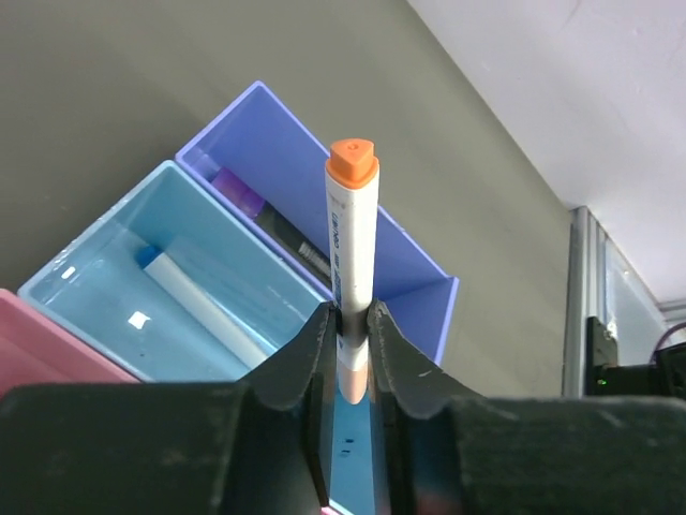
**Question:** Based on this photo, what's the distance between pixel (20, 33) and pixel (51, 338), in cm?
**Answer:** 17.9

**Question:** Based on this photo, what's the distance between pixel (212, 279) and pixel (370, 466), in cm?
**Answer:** 12.5

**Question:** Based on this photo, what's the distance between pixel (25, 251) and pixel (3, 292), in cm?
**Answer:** 8.2

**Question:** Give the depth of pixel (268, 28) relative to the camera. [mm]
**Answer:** 333

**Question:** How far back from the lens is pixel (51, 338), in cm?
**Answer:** 13.2

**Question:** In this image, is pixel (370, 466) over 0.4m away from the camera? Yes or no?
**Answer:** no

